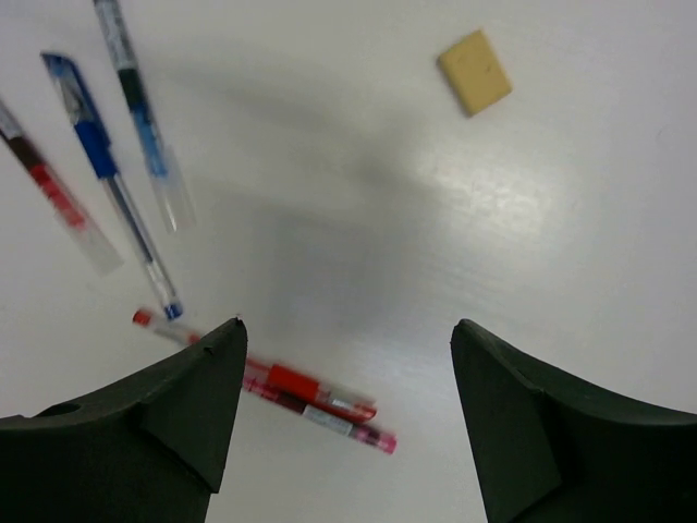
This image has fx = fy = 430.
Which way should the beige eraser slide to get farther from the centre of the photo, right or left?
right
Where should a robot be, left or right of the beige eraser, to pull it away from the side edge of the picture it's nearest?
left
